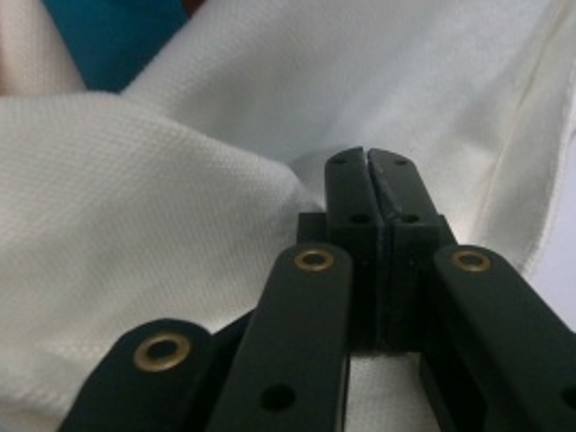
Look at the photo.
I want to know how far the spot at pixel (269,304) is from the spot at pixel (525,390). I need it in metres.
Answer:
Looks like 0.035 metres.
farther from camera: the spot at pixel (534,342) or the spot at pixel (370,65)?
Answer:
The spot at pixel (370,65) lies farther out.
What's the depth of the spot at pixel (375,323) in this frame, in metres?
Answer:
About 0.087 metres from the camera.
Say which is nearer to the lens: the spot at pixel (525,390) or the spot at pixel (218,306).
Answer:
Looks like the spot at pixel (525,390).
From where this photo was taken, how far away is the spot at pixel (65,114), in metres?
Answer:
0.098 metres.
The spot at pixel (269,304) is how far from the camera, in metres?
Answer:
It's about 0.068 metres away.
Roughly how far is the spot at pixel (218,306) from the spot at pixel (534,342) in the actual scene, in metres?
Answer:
0.076 metres or so.
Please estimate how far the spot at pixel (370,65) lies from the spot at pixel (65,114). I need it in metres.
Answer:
They're about 0.078 metres apart.
